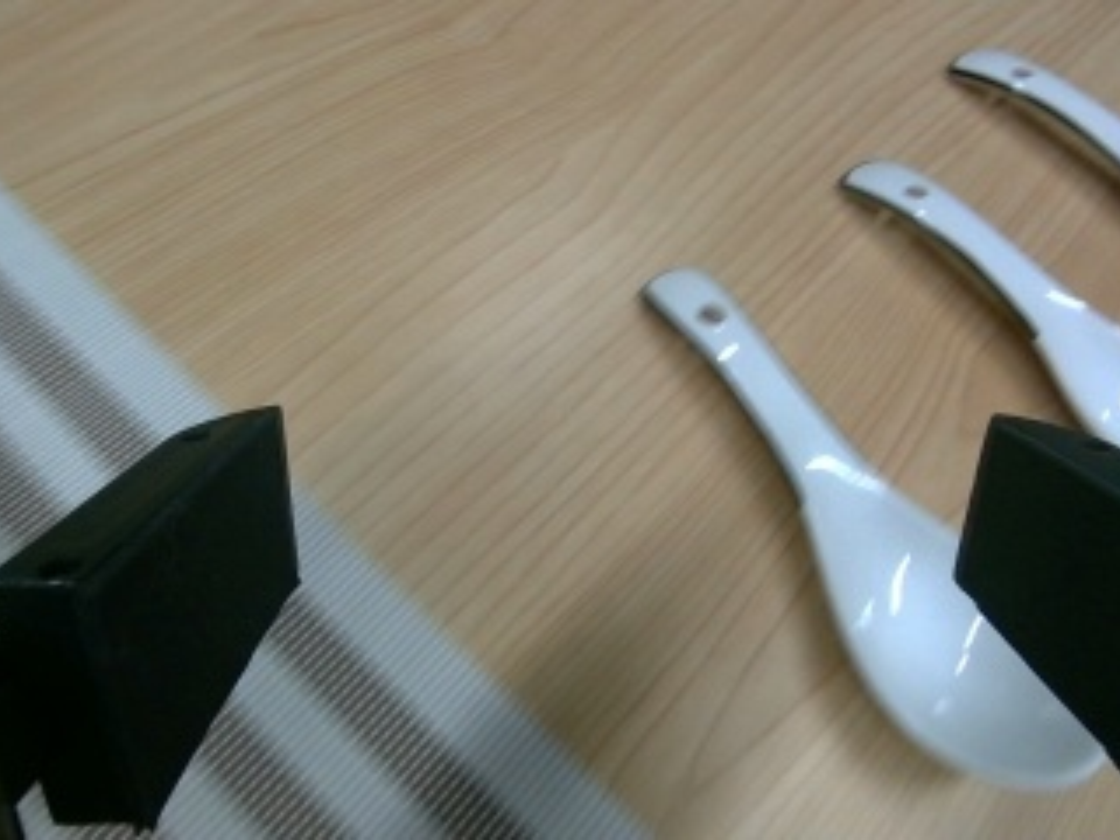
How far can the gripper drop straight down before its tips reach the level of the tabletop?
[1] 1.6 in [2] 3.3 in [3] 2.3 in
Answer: 3
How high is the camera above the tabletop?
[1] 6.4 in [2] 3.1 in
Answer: 1
